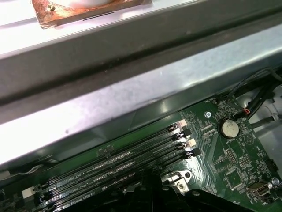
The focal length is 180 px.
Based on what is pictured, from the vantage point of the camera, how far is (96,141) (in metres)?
0.17

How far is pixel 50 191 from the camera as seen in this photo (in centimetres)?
15.7

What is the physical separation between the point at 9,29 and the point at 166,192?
255mm

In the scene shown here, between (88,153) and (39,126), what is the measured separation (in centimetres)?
15.1

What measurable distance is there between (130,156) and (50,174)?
3.06 inches

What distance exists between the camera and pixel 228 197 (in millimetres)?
179

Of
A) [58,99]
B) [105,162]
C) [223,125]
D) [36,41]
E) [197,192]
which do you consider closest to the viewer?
[58,99]

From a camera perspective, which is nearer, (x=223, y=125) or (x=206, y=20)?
(x=206, y=20)

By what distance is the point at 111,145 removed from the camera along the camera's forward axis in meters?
0.18

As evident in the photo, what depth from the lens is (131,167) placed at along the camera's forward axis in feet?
0.57

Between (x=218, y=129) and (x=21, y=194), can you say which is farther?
(x=218, y=129)

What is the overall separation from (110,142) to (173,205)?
0.11 meters

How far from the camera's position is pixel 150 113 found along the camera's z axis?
138mm

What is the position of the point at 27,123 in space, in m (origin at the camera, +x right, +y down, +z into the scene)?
(-0.020, 0.003, 0.031)

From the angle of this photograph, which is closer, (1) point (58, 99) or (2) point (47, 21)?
(1) point (58, 99)

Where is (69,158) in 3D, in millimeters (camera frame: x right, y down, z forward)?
(-70, 48, 170)

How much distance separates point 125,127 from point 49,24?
172 millimetres

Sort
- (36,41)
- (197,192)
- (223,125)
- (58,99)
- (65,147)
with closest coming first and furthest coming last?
(58,99)
(197,192)
(65,147)
(223,125)
(36,41)

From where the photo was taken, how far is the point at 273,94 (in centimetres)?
22.8

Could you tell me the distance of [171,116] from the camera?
0.19m

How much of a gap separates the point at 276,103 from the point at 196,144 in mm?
136

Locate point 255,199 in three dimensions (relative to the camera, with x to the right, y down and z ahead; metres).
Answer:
(0.121, 0.096, 0.182)

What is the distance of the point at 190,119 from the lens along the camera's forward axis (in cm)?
19.6
